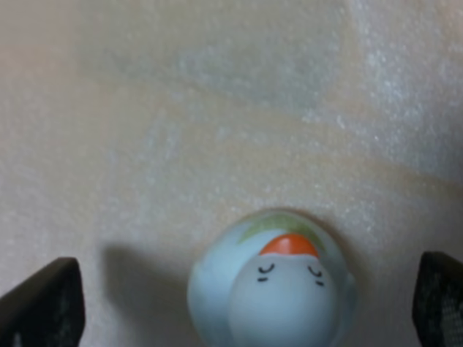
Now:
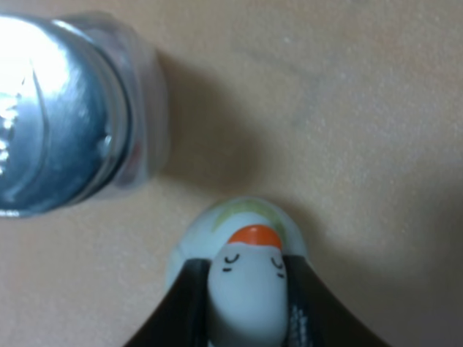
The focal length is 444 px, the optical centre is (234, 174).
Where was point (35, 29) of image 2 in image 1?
out of view
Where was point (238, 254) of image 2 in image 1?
moved
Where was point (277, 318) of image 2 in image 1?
moved
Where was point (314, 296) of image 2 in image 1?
on the gripper
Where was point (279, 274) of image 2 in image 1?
moved
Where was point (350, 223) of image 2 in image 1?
out of view
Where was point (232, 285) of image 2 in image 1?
moved
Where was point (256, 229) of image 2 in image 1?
moved
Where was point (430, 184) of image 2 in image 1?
out of view
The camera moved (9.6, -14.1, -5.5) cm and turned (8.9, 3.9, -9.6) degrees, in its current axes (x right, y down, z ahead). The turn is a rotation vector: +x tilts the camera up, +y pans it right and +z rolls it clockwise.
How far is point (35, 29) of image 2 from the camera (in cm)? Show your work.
In image 1: out of view, so can't triangulate
Estimated depth ≈ 6.5 cm
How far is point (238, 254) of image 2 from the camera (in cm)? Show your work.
In image 1: it moved, so can't triangulate
Estimated depth ≈ 10.1 cm
